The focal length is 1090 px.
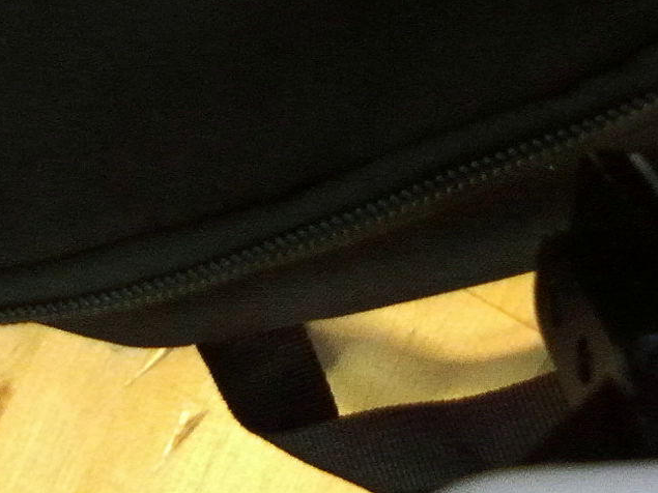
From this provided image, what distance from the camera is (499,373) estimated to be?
263 millimetres

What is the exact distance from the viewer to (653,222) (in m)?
0.139

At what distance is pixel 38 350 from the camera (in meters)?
0.288

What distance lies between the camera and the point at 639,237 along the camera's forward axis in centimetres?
14.0

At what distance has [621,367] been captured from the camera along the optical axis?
0.120 m

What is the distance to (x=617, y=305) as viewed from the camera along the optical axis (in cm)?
13.7

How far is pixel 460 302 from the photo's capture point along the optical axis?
265mm
